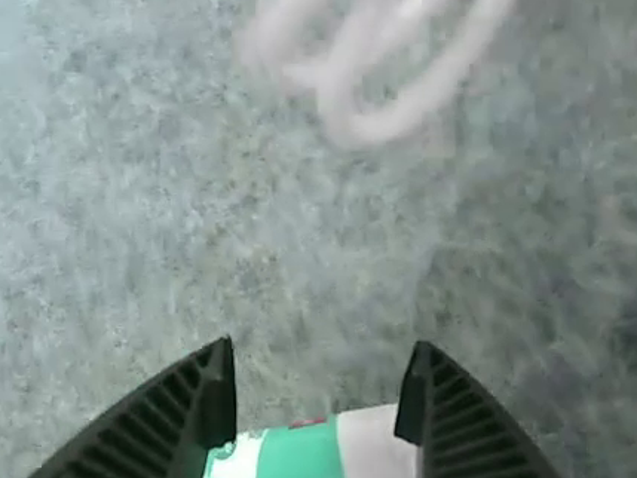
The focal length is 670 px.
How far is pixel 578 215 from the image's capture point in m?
0.17

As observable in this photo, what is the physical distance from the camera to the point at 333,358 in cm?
16.9

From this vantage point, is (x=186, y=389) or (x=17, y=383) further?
(x=17, y=383)

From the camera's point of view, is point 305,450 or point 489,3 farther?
point 489,3

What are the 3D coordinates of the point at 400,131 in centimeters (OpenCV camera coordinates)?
(2.3, -3.0, 18.9)

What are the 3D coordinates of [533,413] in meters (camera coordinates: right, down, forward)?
(0.049, 0.040, 0.153)

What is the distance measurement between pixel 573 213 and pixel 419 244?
0.04m

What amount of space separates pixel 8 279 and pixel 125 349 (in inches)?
1.88

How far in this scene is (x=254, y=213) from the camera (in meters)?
0.19

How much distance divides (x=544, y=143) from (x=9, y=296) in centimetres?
15.8

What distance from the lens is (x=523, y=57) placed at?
18.9 cm

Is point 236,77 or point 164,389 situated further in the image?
point 236,77

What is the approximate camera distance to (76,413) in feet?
0.59

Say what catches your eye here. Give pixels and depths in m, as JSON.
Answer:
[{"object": "glue stick", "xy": [294, 477], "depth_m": 0.150}]

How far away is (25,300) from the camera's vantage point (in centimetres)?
19.6

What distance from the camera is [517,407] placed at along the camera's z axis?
0.508 ft

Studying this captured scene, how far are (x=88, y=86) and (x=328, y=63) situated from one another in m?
0.08

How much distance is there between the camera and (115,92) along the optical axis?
218 mm
